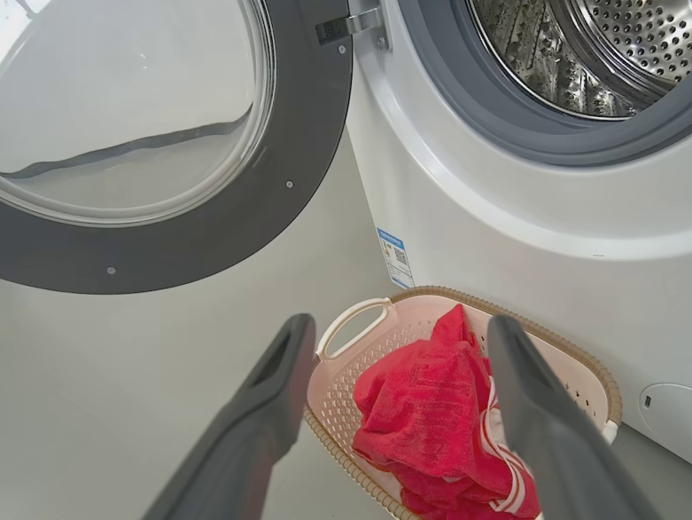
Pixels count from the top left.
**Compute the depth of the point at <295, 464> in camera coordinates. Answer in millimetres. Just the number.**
504

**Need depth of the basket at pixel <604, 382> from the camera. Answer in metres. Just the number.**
0.339

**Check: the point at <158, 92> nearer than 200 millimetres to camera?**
no

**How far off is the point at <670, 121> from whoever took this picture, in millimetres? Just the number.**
251

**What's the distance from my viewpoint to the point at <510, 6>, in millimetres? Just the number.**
513

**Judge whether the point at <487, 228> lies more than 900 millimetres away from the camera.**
no

